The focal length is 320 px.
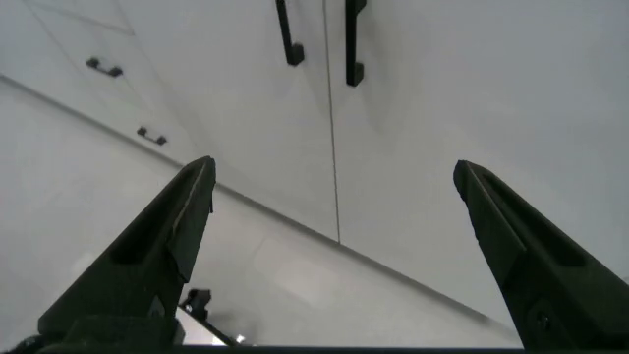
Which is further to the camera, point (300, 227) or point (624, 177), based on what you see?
point (300, 227)

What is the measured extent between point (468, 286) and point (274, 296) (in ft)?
1.493

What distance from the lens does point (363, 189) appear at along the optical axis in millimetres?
560

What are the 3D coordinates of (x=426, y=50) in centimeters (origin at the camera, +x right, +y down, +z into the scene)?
(11.3, -12.4, 31.9)

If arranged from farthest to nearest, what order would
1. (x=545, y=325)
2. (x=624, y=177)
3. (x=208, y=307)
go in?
(x=208, y=307)
(x=624, y=177)
(x=545, y=325)

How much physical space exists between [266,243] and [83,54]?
2.148 ft

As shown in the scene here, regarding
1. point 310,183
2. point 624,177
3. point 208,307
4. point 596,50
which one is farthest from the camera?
point 208,307

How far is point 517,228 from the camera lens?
8.9 centimetres

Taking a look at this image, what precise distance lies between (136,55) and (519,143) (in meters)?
0.670

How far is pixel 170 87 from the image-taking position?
65.3 centimetres

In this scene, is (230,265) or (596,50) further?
(230,265)

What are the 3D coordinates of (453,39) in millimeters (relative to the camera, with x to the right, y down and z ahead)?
(131, -126, 298)

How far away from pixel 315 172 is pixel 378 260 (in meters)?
0.289

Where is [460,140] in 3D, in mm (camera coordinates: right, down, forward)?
(174, -42, 379)

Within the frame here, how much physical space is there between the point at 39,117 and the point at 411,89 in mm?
1622

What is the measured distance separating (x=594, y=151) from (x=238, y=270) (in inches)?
31.04

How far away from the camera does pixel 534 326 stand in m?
0.081

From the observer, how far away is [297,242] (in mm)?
903

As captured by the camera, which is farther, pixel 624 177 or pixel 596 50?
pixel 624 177

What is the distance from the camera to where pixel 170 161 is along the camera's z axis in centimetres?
113.3

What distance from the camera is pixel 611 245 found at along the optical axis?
0.378 metres

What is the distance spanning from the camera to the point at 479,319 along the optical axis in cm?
73.8

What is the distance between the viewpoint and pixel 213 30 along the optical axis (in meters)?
0.459
